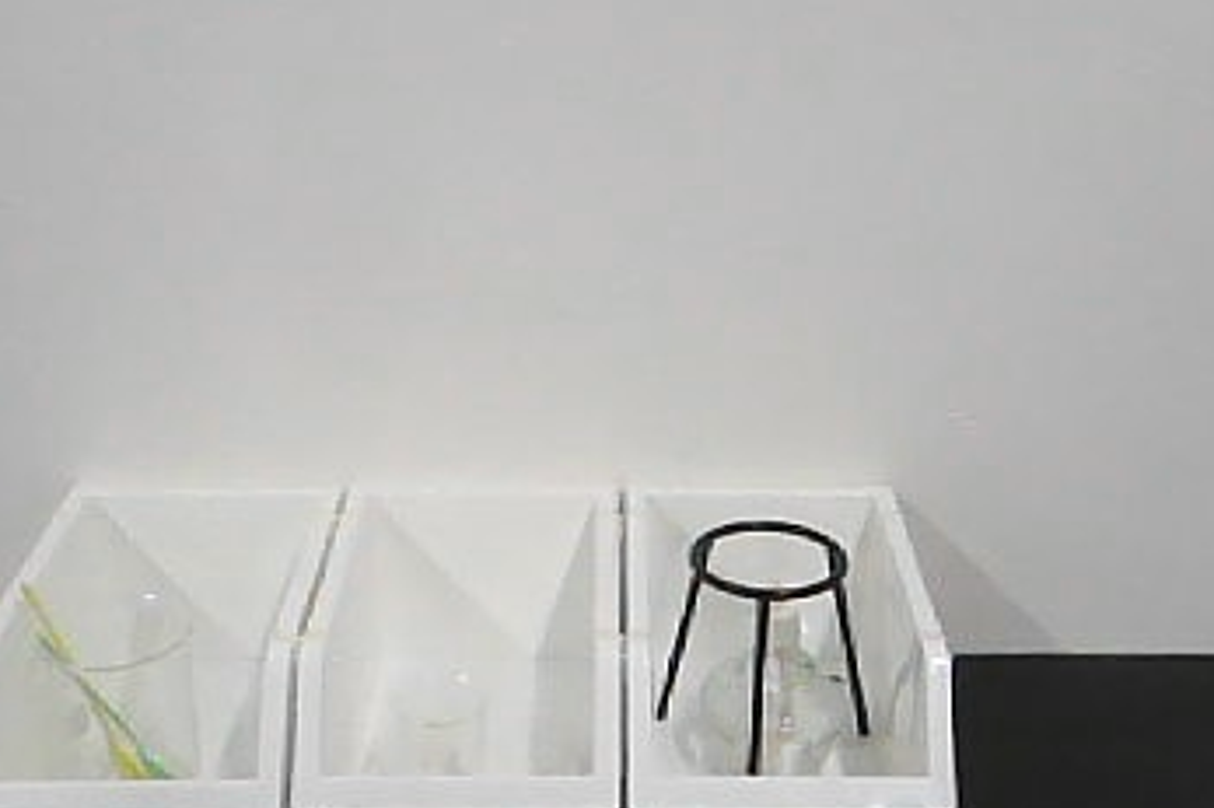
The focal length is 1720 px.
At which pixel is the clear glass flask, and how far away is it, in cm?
(806, 736), 91.1 cm
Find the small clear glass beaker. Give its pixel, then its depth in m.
(442, 704), 0.969 m
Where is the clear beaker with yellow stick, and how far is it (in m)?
(134, 683), 0.985 m
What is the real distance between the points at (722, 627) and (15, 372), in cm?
42.6
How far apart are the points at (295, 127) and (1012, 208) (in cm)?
38.3
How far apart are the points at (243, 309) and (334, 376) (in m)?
0.06
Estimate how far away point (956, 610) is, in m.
1.02
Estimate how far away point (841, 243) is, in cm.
92.8
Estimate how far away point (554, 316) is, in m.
0.95
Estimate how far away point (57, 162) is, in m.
0.92
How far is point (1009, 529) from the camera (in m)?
0.99
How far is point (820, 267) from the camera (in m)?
0.94
